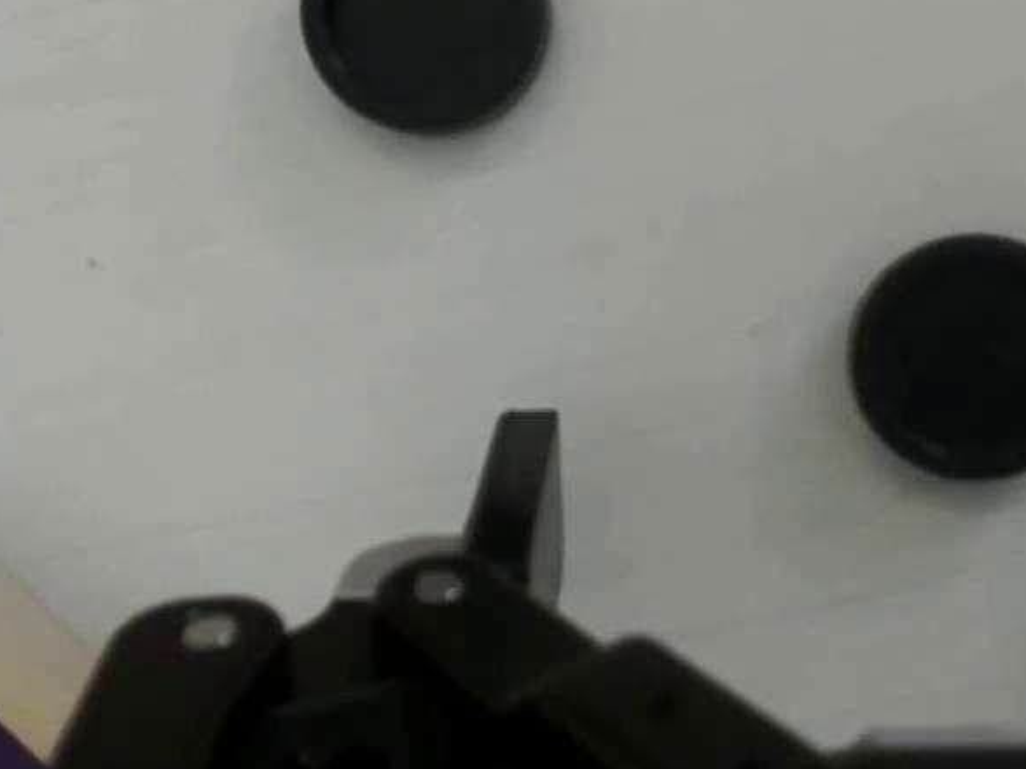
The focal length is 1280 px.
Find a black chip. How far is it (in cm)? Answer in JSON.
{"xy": [976, 360], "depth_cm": 15.8}
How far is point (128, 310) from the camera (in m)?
0.171
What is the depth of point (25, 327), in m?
0.172
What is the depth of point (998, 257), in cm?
15.7
